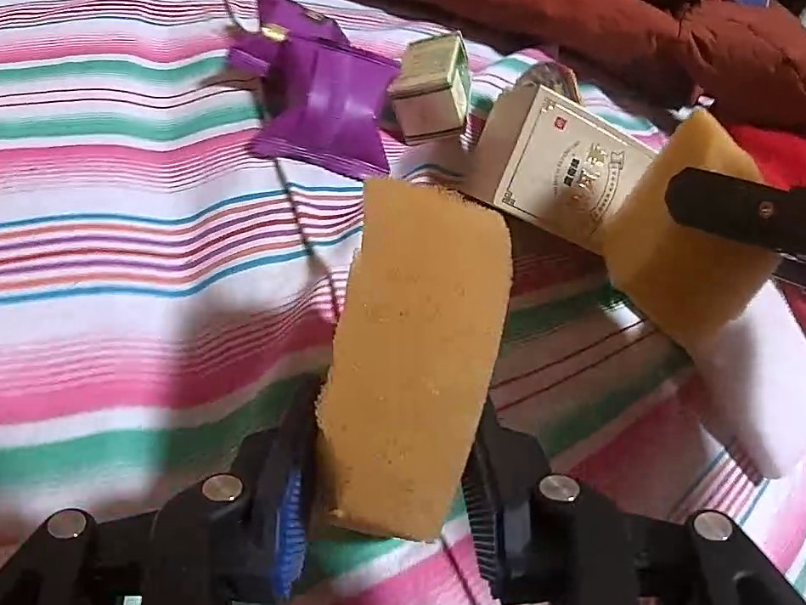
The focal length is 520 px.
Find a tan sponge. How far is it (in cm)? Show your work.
Pixel: (421, 325)
Endpoints: (334, 345), (489, 379)
Span in pixels = √((489 - 334)² + (379 - 345)²) = 159 px
Physical span ≈ 2.8 cm
Distance = focal length · physical span / span in pixels = 520 · 2.8 / 159 = 9.2 cm
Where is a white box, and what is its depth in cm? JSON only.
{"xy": [553, 165], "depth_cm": 19.3}
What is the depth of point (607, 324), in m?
0.214
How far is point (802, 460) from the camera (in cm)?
19.7
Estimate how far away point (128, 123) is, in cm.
19.6
